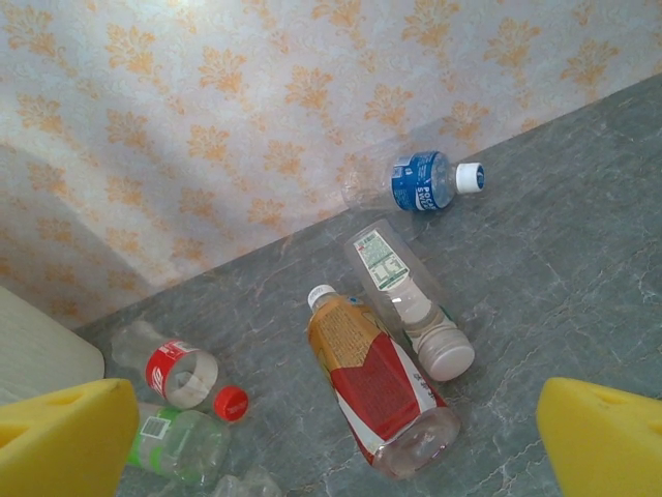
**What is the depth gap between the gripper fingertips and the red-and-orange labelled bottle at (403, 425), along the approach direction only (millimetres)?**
114

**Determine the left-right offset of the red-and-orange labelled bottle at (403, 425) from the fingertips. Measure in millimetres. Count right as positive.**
+44

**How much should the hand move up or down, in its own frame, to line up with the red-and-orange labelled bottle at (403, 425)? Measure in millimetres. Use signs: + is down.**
+145

